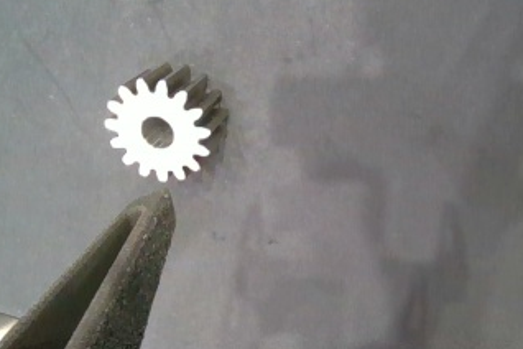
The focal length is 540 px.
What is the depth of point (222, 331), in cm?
34.3
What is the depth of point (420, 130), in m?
0.260
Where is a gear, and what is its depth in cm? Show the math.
Location: (165, 107)
Edges: (119, 87), (209, 151)
Size in the image = sqrt((209 - 119)**2 + (151 - 87)**2) = 110 px
Real size ~ 4.8 cm
Distance from the camera = focal length * real size / size in the image = 540 * 4.8 / 110 = 23.6 cm
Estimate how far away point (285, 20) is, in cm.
24.2
